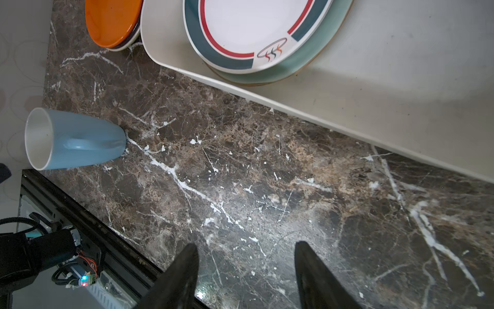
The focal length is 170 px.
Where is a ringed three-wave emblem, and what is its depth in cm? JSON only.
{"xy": [268, 53], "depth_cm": 18.9}
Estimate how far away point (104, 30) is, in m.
0.312
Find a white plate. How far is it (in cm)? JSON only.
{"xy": [242, 34], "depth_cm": 20.6}
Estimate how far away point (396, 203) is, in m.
0.174
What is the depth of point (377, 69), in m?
0.175
